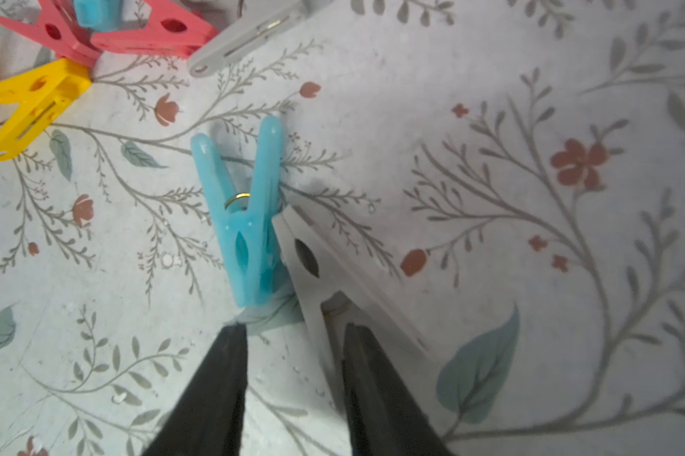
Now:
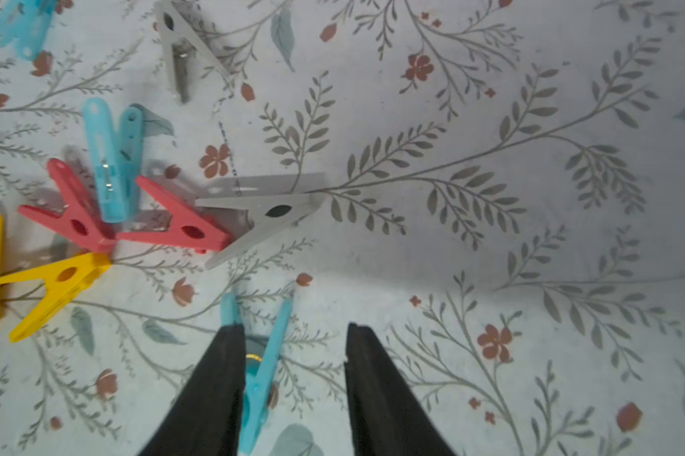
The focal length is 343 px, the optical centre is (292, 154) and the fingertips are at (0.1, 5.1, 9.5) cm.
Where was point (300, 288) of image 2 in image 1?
[303, 100]
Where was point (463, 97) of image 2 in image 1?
out of view
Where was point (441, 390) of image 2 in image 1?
[488, 225]
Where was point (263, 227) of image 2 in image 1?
[258, 12]
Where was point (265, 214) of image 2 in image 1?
out of view
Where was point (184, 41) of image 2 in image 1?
out of view
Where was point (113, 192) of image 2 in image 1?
out of view
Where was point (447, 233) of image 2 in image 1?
[516, 19]
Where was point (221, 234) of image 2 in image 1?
[206, 26]
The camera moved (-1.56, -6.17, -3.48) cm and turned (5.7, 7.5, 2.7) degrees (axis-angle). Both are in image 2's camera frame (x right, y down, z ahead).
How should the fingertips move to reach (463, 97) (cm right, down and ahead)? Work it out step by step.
Same point in image 1: out of view, so can't triangulate
Estimated depth ≈ 15.8 cm
Right of the camera ≈ 7.9 cm
Down from the camera ≈ -2.4 cm
Offset = (right, down, depth) - fingertips = (7.9, -2.4, 15.8) - (0.1, 5.1, 9.5) = (7.8, -7.5, 6.3) cm
Between the fingers? no
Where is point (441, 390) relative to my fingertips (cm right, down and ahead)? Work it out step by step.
Same point in image 1: (488, 225)
Lens distortion: small, but non-square pixels can throw off triangulation
Estimated depth ≈ 13.7 cm
Right of the camera ≈ 5.9 cm
Down from the camera ≈ 8.8 cm
Offset = (right, down, depth) - fingertips = (5.9, 8.8, 13.7) - (0.1, 5.1, 9.5) = (5.8, 3.7, 4.2) cm
Between the fingers? no
